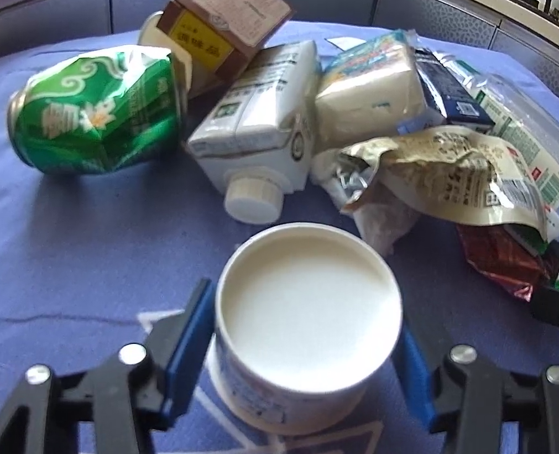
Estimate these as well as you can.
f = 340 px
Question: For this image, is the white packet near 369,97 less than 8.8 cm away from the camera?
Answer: no

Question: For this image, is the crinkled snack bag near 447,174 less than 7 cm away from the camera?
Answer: no

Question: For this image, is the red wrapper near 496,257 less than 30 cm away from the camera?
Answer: yes

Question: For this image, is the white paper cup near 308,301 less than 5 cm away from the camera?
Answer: no

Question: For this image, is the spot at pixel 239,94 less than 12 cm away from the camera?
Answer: no

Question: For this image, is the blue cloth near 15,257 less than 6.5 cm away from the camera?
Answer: no

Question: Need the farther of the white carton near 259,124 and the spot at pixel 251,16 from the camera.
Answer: Of the white carton near 259,124 and the spot at pixel 251,16, the one with the larger depth is the spot at pixel 251,16.

